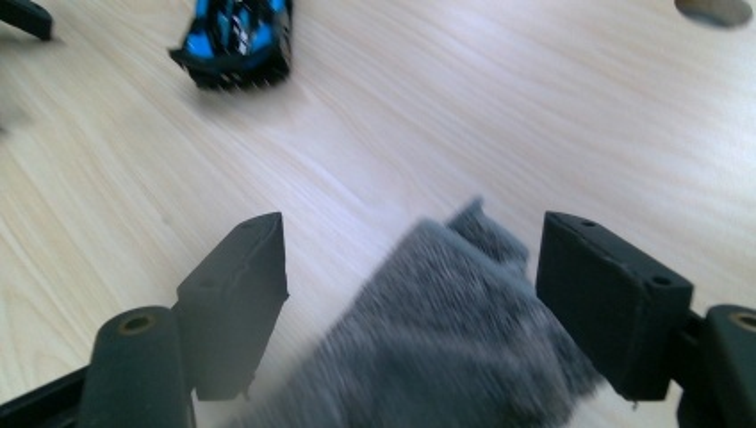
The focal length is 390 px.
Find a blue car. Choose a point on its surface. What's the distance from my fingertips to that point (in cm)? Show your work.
Where the fingertips would meet: at (408, 236), depth ≈ 11.2 cm
Blue car: at (232, 54), depth ≈ 23.2 cm
Forward = object depth - fingertip depth = 23.2 - 11.2 = 12.0 cm
Right of the fingertips ≈ -9.6 cm
Down from the fingertips ≈ -10.2 cm
Distance = √(forward² + right² + down²) = √(12.0² + (-9.6)² + (-10.2)²) = 18.4 cm
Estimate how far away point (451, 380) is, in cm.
16.5
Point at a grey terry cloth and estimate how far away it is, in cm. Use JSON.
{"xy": [448, 352], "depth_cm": 16.9}
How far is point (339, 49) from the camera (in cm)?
27.1
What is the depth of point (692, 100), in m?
0.236
